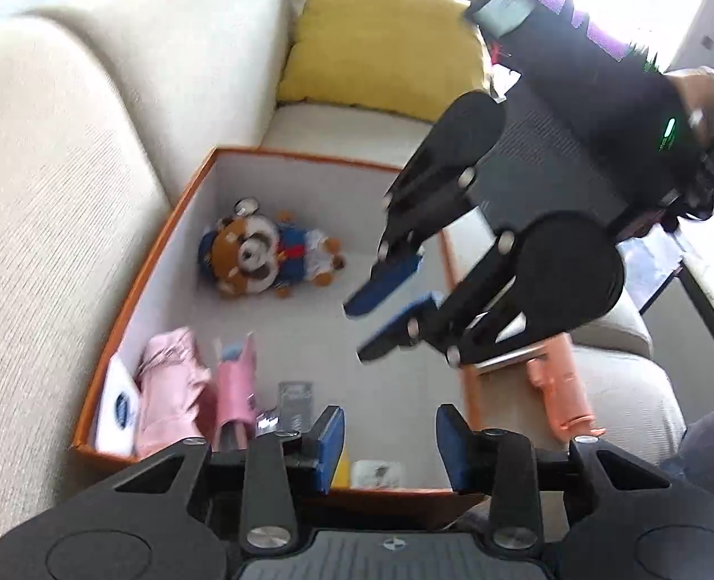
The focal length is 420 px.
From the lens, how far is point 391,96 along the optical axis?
30.26 inches

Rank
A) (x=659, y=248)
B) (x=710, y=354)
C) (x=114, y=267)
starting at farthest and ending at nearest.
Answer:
(x=659, y=248) > (x=710, y=354) > (x=114, y=267)

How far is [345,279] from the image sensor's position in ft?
1.420

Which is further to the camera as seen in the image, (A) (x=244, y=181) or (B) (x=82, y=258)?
(A) (x=244, y=181)

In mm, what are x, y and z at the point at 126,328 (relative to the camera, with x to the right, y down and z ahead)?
(-145, 22, 234)

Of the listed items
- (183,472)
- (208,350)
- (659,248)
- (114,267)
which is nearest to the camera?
(183,472)

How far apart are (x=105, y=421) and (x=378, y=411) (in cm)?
21.7

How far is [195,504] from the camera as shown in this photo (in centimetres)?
6.9

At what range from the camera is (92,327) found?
0.737 ft

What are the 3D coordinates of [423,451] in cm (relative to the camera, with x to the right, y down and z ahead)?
(5.2, 12.8, 31.2)

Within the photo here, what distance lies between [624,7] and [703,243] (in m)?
1.818

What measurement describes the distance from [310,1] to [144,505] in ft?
3.100

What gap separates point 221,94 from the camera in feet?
1.479

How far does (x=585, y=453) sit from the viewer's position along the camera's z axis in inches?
3.03

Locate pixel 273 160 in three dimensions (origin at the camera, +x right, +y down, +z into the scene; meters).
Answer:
(-0.084, -0.127, 0.394)

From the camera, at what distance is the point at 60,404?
0.603 feet

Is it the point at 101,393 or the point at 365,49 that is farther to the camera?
the point at 365,49

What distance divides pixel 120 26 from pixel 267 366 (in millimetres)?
315

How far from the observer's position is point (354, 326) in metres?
0.393

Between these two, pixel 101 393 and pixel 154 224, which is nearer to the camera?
pixel 101 393

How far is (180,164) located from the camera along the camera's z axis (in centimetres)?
36.0

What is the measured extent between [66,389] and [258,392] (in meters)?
0.163

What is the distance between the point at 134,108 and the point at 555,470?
0.353 metres
